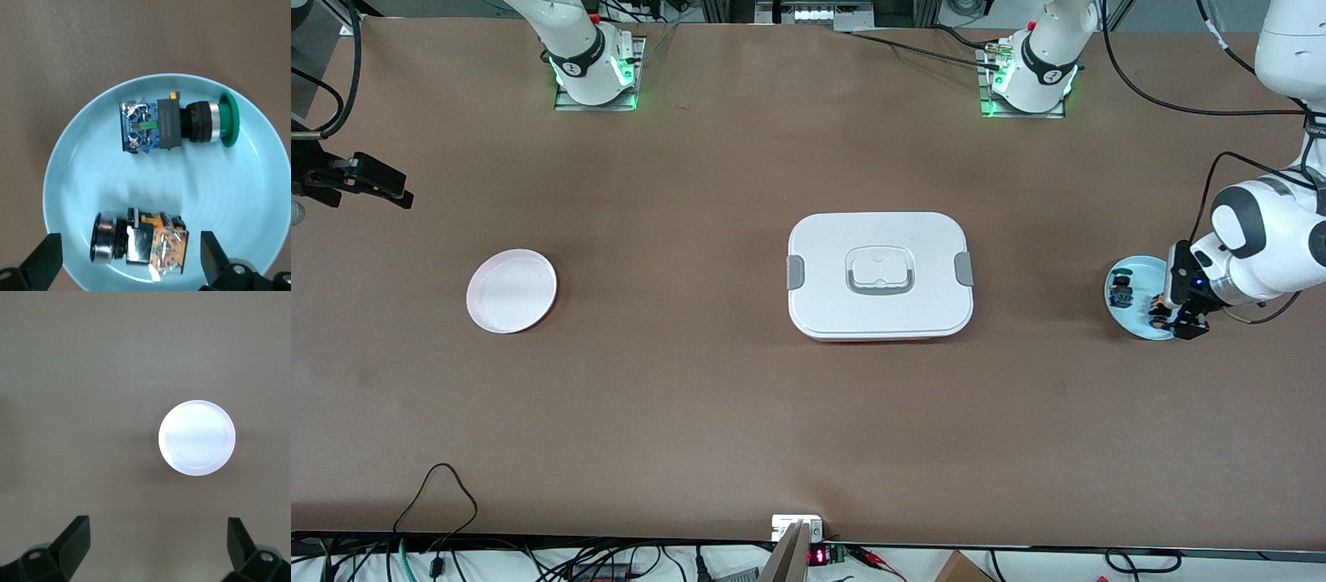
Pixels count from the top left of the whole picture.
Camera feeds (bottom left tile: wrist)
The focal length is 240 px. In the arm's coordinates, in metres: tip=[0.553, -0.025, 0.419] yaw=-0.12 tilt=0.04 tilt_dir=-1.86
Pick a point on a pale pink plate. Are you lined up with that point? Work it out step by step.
Pale pink plate: pixel (197, 436)
Where the gripper would land: (170, 435)
Offset right in the image ≈ 0.065 m
Offset up in the image ≈ -0.003 m
Image right, in the arm's axes = (cos(yaw), sin(yaw)) = (cos(-0.12), sin(-0.12)) = (0.993, -0.120)
Image up, in the arm's axes = (-sin(yaw), cos(yaw)) = (0.120, 0.993)
Move = offset right * image right + offset up * image up = 0.065 * (0.993, -0.120) + (-0.003) * (0.120, 0.993) = (0.064, -0.011) m
New position = tip + move = (0.553, -0.025) + (0.064, -0.011) = (0.617, -0.036) m
Distance to move = sqrt(0.064^2 + (-0.011)^2) = 0.065 m
Lined up (within 0.02 m)? 0.065 >= 0.02, so no
